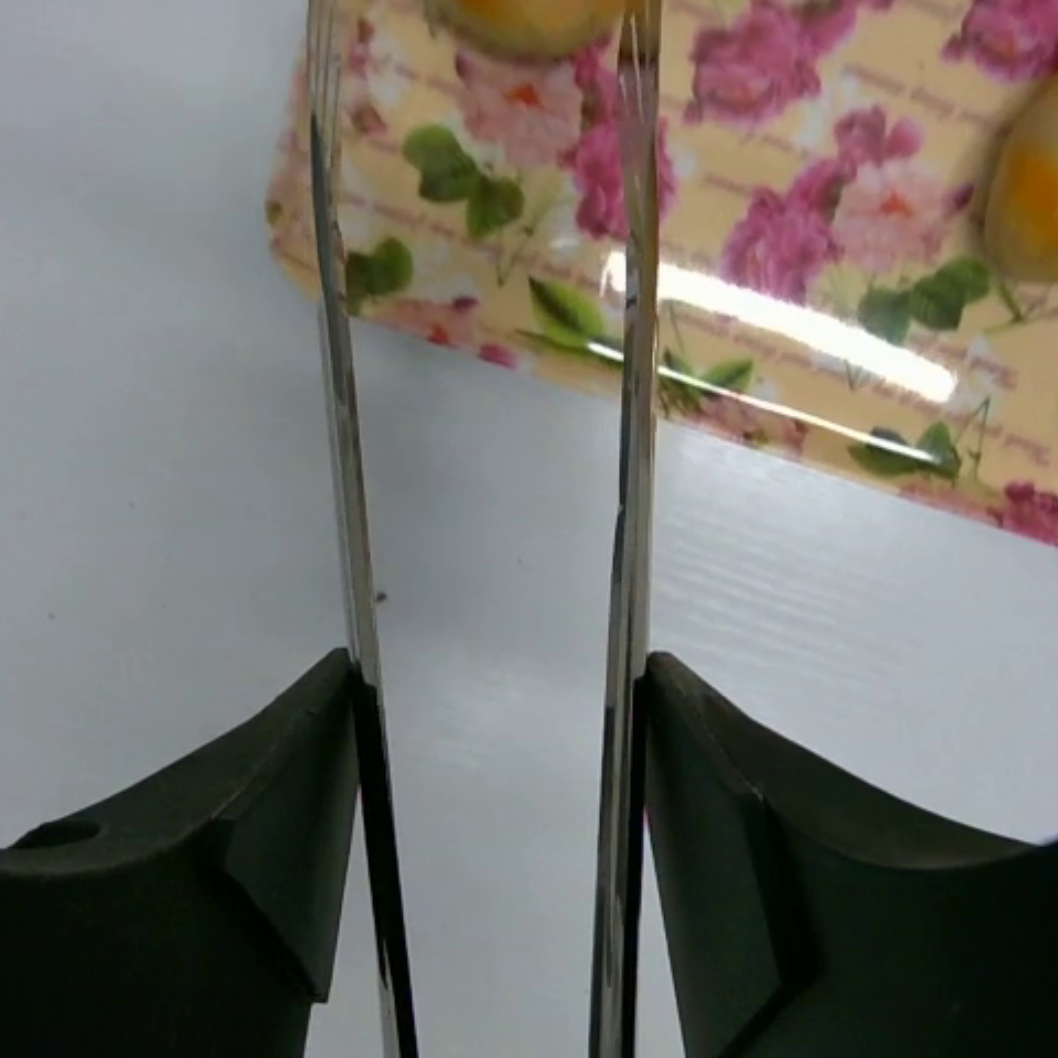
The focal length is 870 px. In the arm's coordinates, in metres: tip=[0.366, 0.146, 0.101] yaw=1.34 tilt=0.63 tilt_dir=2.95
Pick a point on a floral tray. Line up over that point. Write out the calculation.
Floral tray: at (840, 331)
Going straight down, the gripper lands at: (517, 522)
Offset right in the picture ≈ 0.093 m
Offset up in the picture ≈ 0.057 m
Picture right, in the arm's axes = (cos(yaw), sin(yaw)) = (cos(1.34), sin(1.34)) = (0.229, 0.973)
Picture up, in the arm's axes = (-sin(yaw), cos(yaw)) = (-0.973, 0.229)
Move = offset right · picture right + offset up · picture up = 0.093 · (0.229, 0.973) + 0.057 · (-0.973, 0.229) = (-0.034, 0.104) m
Target = tip + move = (0.366, 0.146) + (-0.034, 0.104) = (0.332, 0.250) m
Distance to move = √((-0.034)² + 0.104²) = 0.109 m
Lined up before moving (within 0.02 m)? 0.109 ≥ 0.02, so no
